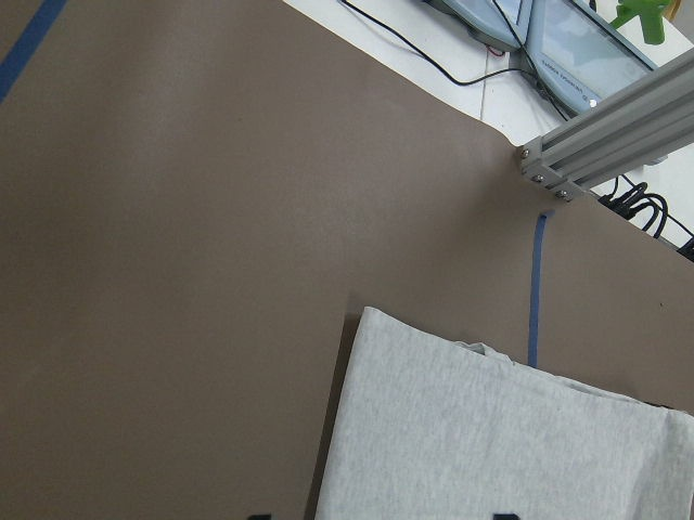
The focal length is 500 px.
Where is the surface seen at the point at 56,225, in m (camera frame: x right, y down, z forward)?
(-0.150, -0.019, 0.260)

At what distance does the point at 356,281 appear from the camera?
1.127 feet

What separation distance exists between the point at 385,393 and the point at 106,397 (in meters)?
0.163

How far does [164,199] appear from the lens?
0.292m

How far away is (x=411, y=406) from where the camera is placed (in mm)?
333

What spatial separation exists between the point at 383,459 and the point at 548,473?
0.149 meters

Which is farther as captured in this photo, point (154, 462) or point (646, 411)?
point (646, 411)

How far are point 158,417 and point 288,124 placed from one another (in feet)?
0.681

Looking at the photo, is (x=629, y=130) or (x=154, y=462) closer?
(x=154, y=462)

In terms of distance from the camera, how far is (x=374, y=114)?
1.301 ft

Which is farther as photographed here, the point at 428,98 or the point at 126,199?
the point at 428,98

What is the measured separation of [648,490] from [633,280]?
0.652 ft

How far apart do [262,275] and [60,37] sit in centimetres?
18.0

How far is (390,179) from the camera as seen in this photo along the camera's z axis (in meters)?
0.386

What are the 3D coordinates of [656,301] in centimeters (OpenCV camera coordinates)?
(32.0, 4.0, 52.2)

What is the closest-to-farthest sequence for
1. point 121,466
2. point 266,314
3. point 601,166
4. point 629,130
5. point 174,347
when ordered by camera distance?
point 121,466, point 174,347, point 266,314, point 629,130, point 601,166

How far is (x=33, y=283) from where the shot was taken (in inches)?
9.74

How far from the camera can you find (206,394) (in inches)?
10.76

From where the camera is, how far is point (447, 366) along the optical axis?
0.349m

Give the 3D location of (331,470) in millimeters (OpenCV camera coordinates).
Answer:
(-10, 121, 294)

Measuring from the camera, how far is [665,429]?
1.502 ft

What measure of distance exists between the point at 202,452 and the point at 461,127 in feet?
1.096

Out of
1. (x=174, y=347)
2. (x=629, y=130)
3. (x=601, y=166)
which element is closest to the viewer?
(x=174, y=347)
